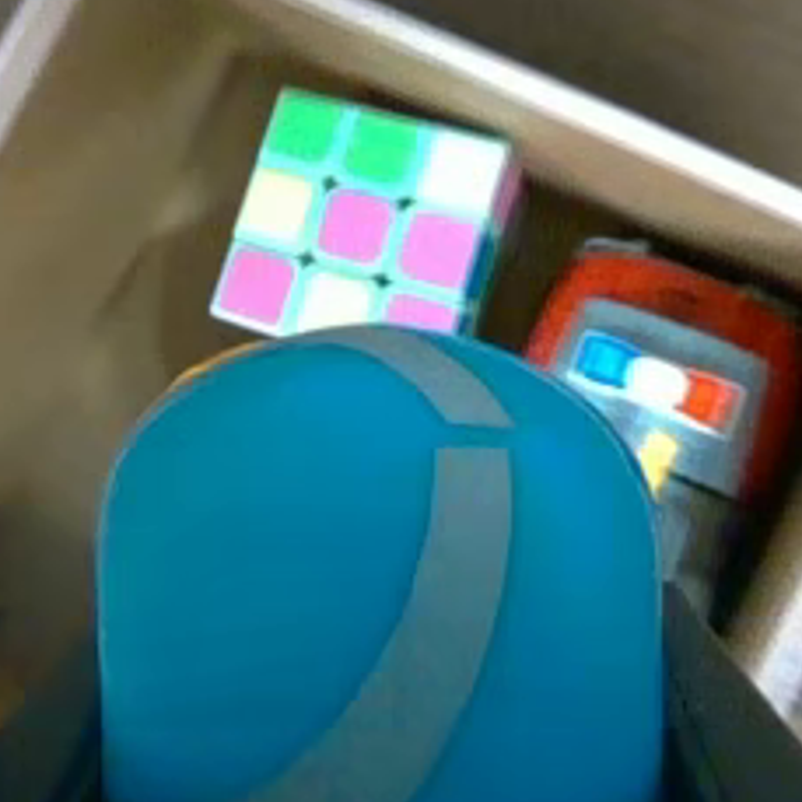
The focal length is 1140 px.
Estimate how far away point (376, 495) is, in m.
0.075
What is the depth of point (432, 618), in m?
0.072
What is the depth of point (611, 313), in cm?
23.6
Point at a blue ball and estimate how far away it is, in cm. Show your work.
Pixel: (379, 642)
Opposite edges: (99, 595), (656, 595)
Apparent size = 656 − 99 = 557 px
Physical size ≈ 3.8 cm
Distance from the camera = focal length × physical size ÷ apparent size = 1140 × 3.8 ÷ 557 = 7.8 cm
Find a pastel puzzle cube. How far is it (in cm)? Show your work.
Pixel: (379, 197)
Opposite edges: (246, 196), (488, 268)
Apparent size = √((488 − 246)² + (268 − 196)²) = 252 px
Physical size ≈ 6.0 cm
Distance from the camera = focal length × physical size ÷ apparent size = 1140 × 6.0 ÷ 252 = 27.1 cm
